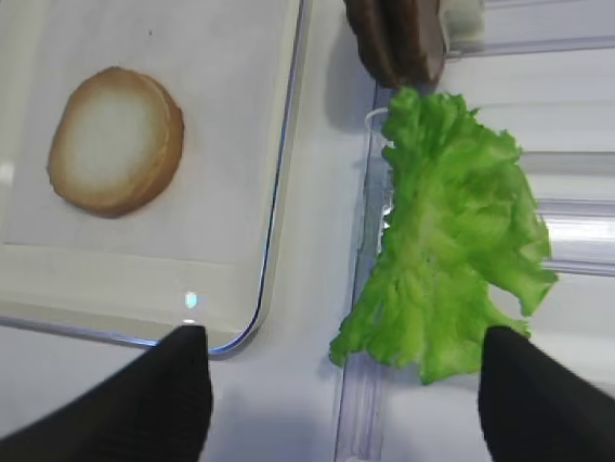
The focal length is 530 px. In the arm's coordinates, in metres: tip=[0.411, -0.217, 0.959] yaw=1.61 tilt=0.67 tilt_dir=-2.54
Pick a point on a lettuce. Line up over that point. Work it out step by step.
Lettuce: at (466, 232)
Going straight down, the gripper lands at: (434, 347)
Gap right in the image ≈ 0.015 m
Gap up in the image ≈ 0.041 m
Image right, in the arm's axes = (cos(yaw), sin(yaw)) = (cos(1.61), sin(1.61)) = (-0.039, 0.999)
Image up, in the arm's axes = (-sin(yaw), cos(yaw)) = (-0.999, -0.039)
Move = gap right · image right + gap up · image up = 0.015 · (-0.039, 0.999) + 0.041 · (-0.999, -0.039) = (-0.042, 0.013) m
Target = tip + move = (0.411, -0.217) + (-0.042, 0.013) = (0.369, -0.204) m
Distance to move = √((-0.042)² + 0.013²) = 0.044 m
Lined up before the move (within 0.02 m)? 0.044 ≥ 0.02, so no
